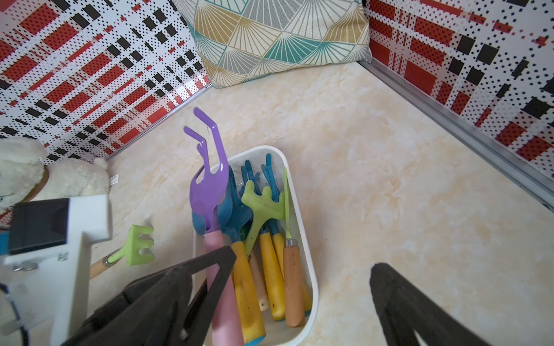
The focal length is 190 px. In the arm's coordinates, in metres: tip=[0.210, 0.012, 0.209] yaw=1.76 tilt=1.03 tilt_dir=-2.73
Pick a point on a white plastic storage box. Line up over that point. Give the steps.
White plastic storage box: at (280, 334)
Going straight down, the gripper lands at: (332, 288)
Error right in the image ≈ -0.057 m
Error up in the image ≈ -0.043 m
Image right, in the arm's axes = (cos(yaw), sin(yaw)) = (cos(1.76), sin(1.76)) = (-0.188, 0.982)
Image up, in the arm's axes = (-sin(yaw), cos(yaw)) = (-0.982, -0.188)
Move = error right × image right + error up × image up = -0.057 × (-0.188, 0.982) + (-0.043) × (-0.982, -0.188) = (0.053, -0.048) m
Goal = tip + move = (0.210, 0.012) + (0.053, -0.048) = (0.263, -0.036) m
Distance to move = √(0.053² + (-0.048)²) = 0.072 m
Already lined up (within 0.02 m)? 0.072 ≥ 0.02, so no
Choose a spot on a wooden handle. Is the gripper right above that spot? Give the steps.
Wooden handle: at (291, 251)
Going straight down, the gripper lands at: (332, 288)
Error right in the image ≈ -0.041 m
Error up in the image ≈ 0.037 m
Image right, in the arm's axes = (cos(yaw), sin(yaw)) = (cos(1.76), sin(1.76)) = (-0.188, 0.982)
Image up, in the arm's axes = (-sin(yaw), cos(yaw)) = (-0.982, -0.188)
Move = error right × image right + error up × image up = -0.041 × (-0.188, 0.982) + 0.037 × (-0.982, -0.188) = (-0.029, -0.047) m
Goal = tip + move = (0.210, 0.012) + (-0.029, -0.047) = (0.181, -0.035) m
Distance to move = √((-0.029)² + (-0.047)²) = 0.055 m
Lined up (within 0.02 m)? 0.055 ≥ 0.02, so no
